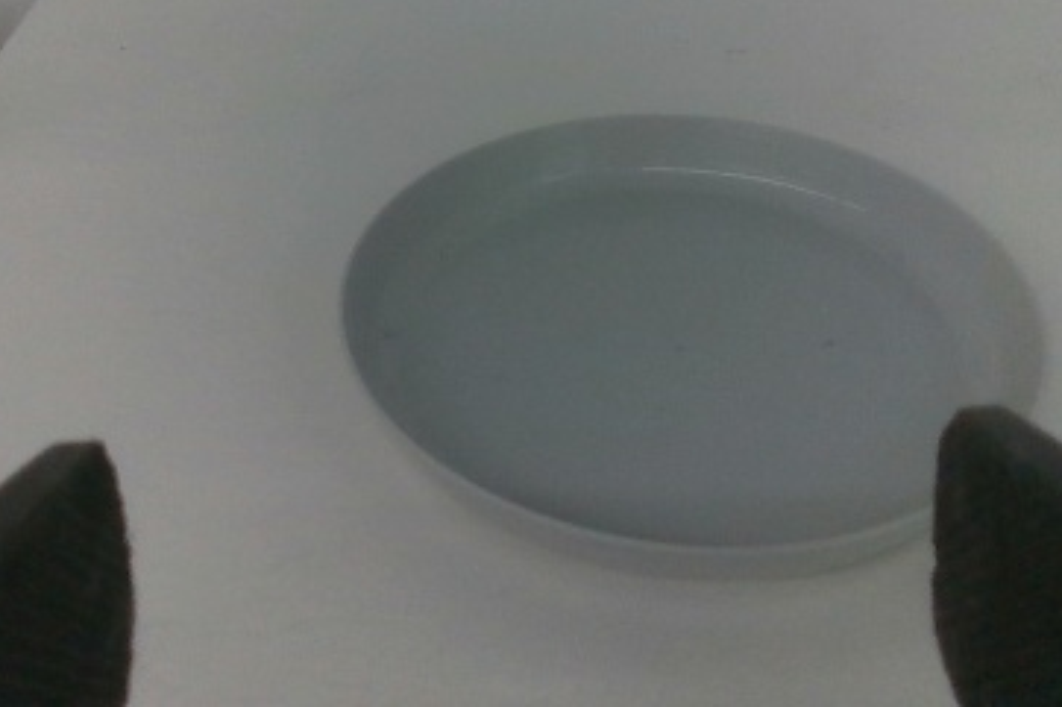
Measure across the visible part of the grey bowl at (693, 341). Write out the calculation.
Real span ≈ 18.8 cm
Opposite edges: (344, 306), (1040, 361)
Span in the image = sqrt((1040 - 344)^2 + (361 - 306)^2) = 698 px
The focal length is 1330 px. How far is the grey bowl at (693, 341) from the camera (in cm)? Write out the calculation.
Distance from the camera = focal length * real span / span in the image = 1330 * 18.8 / 698 = 35.8 cm
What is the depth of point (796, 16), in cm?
56.1
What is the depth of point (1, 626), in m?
0.092
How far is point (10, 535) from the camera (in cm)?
9.6
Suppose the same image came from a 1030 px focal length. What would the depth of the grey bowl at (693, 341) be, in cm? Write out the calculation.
Distance from the camera = focal length * real span / span in the image = 1030 * 18.8 / 698 = 27.7 cm
